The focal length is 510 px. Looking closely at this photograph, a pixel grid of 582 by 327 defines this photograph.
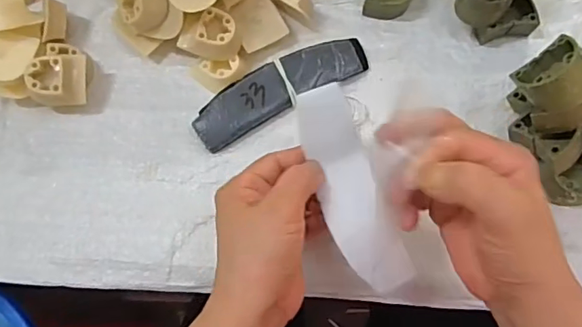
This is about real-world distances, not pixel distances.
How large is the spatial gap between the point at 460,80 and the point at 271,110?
0.165m

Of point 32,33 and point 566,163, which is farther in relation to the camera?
point 32,33

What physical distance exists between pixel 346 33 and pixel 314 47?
0.035m

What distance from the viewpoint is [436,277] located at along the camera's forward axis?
38.5 centimetres

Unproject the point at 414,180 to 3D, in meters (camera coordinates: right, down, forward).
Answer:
(0.069, 0.009, 0.284)

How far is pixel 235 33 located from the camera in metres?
0.433

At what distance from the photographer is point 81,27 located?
0.470 metres

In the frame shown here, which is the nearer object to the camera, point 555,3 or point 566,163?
point 566,163

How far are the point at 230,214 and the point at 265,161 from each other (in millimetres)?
48

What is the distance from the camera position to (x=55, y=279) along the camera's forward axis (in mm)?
394

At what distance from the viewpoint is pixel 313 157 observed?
34.6 cm

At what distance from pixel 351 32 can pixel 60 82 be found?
0.248m

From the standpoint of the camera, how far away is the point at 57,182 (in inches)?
16.60

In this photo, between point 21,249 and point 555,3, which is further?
point 555,3

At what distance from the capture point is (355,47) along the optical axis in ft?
1.443

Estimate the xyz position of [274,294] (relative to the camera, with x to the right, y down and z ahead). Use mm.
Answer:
(-10, 77, 299)

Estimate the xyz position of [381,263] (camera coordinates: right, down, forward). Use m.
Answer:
(0.059, 0.065, 0.331)

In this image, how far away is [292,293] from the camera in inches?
12.52

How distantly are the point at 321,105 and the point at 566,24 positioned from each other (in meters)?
0.264

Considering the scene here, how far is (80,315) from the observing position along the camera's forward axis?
34.38 inches

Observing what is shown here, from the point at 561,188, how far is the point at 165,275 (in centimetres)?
30.7
